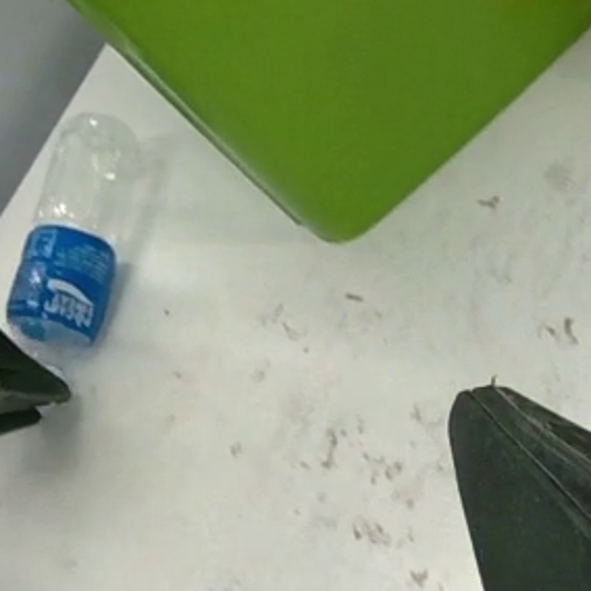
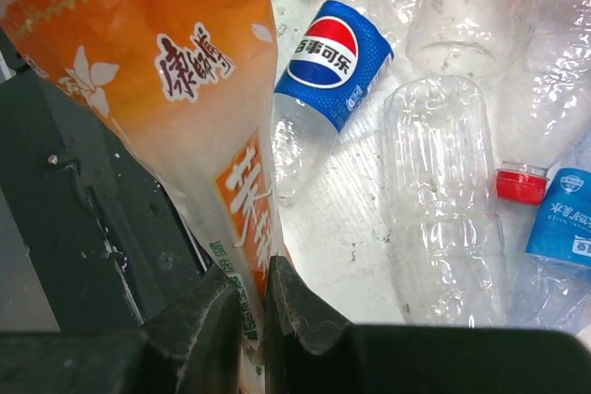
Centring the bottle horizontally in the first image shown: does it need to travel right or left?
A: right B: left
A
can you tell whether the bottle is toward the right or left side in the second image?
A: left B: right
B
